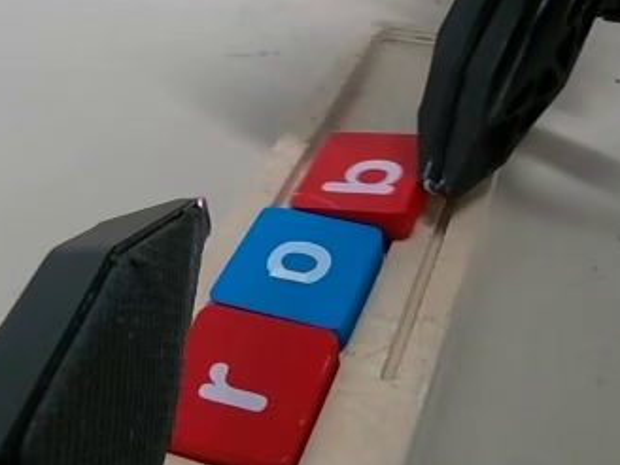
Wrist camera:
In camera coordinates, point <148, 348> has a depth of 8.5 centimeters.
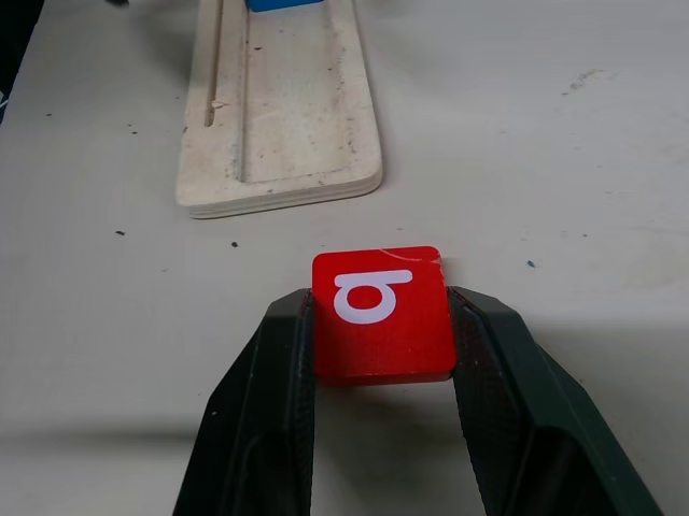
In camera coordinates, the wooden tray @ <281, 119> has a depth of 14.0 centimeters.
